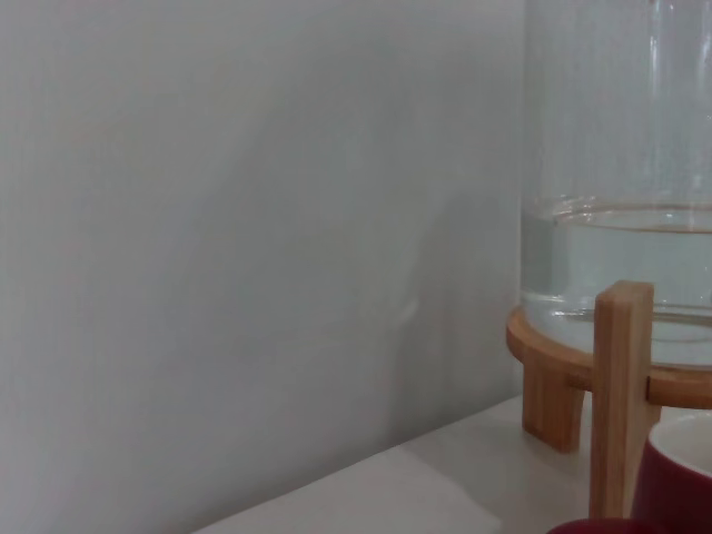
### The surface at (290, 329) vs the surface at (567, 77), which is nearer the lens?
the surface at (567, 77)

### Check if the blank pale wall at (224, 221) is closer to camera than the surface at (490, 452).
yes

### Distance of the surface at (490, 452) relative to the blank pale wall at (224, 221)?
about 222 mm

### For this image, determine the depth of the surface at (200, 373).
about 363 mm

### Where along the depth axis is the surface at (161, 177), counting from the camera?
about 331 mm

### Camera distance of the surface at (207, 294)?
about 357 mm

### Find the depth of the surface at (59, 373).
about 318 mm

